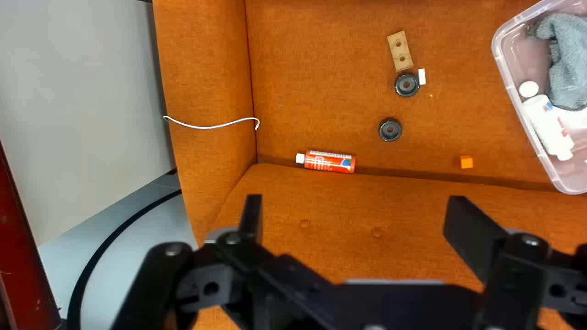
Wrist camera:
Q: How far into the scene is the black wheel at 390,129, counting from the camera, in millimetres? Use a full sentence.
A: In this image, the depth of the black wheel at 390,129 is roughly 904 millimetres.
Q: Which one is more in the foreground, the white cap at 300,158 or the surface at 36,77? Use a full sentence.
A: In the comparison between the white cap at 300,158 and the surface at 36,77, the closer to the camera is the surface at 36,77.
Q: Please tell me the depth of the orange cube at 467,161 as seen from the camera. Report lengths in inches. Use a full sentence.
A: The orange cube at 467,161 lies at roughly 34.9 inches from the camera.
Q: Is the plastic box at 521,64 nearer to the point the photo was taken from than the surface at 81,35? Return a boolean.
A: False
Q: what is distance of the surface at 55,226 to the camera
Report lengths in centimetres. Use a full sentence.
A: The z-distance from the camera to the surface at 55,226 is 67.9 centimetres.
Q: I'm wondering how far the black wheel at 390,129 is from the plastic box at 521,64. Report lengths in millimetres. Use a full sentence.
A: As the crow flies, the plastic box at 521,64 to the black wheel at 390,129 is 327 millimetres.
